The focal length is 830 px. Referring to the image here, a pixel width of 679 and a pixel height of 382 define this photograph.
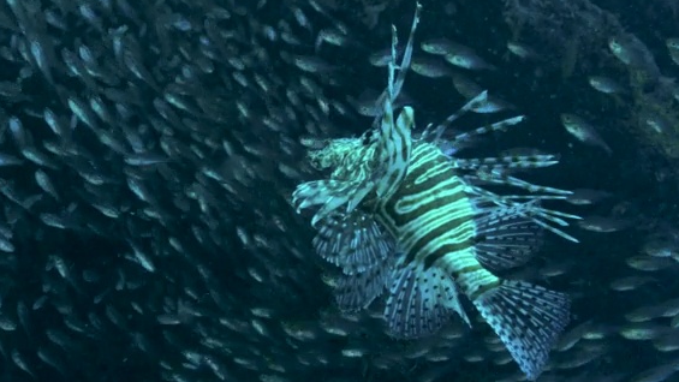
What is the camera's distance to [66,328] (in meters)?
5.77

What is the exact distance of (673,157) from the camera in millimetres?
6757

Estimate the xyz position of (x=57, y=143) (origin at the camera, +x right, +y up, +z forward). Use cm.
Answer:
(-191, 32, 542)

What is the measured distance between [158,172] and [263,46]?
1245 millimetres

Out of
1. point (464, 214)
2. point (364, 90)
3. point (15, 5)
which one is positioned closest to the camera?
point (464, 214)

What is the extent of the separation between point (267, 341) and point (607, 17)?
363cm

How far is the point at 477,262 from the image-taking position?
12.2 feet

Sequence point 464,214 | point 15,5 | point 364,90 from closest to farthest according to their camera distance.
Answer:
point 464,214 → point 15,5 → point 364,90

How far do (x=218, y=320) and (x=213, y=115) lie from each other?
1425 mm

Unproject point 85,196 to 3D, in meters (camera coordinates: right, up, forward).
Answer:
(-1.78, -0.04, 5.64)

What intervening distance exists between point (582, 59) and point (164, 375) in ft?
13.1

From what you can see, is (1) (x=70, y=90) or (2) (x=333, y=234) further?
(1) (x=70, y=90)

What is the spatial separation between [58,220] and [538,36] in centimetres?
391

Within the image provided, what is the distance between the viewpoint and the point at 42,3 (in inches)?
224

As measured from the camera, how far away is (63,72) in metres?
5.57

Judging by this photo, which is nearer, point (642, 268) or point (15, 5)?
point (15, 5)

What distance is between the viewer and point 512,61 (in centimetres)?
667

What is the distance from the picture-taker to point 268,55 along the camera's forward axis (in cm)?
595

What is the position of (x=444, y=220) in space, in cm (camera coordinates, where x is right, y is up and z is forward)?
(43, -12, 356)

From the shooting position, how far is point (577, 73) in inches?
264

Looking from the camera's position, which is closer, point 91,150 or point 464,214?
point 464,214

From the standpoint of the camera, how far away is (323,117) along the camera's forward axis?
5.91m

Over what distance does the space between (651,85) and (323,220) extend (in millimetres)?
3867
